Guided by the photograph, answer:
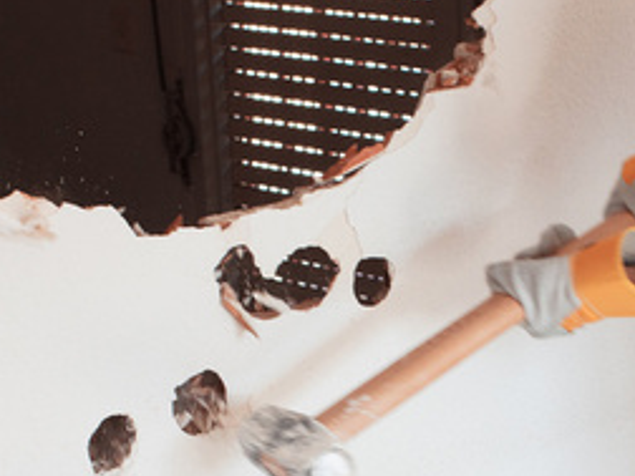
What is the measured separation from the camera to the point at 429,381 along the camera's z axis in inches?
59.2

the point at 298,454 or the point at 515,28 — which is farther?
the point at 515,28

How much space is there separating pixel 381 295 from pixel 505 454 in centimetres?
29

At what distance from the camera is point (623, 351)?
1.86 meters

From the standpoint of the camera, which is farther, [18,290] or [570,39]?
[570,39]

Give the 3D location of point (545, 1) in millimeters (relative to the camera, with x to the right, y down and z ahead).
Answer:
(255, -266, 1653)

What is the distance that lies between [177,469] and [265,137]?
1.14ft

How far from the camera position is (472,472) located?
1.74 m

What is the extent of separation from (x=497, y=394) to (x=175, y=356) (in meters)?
0.44

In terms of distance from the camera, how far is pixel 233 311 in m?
1.52

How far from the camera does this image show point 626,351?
6.11 ft

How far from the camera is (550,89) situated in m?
1.70

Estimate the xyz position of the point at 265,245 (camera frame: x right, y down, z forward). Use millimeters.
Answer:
(-51, 8, 1512)

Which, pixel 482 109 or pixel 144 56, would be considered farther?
pixel 482 109

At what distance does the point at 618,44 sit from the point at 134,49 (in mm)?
649

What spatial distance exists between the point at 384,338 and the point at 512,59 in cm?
34

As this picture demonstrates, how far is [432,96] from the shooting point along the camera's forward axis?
1.59 m

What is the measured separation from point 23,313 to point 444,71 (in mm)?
519

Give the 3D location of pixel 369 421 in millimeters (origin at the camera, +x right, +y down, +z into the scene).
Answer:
(51, 181, 1456)

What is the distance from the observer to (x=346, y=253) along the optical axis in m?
1.58

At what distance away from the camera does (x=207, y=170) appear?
1.45m
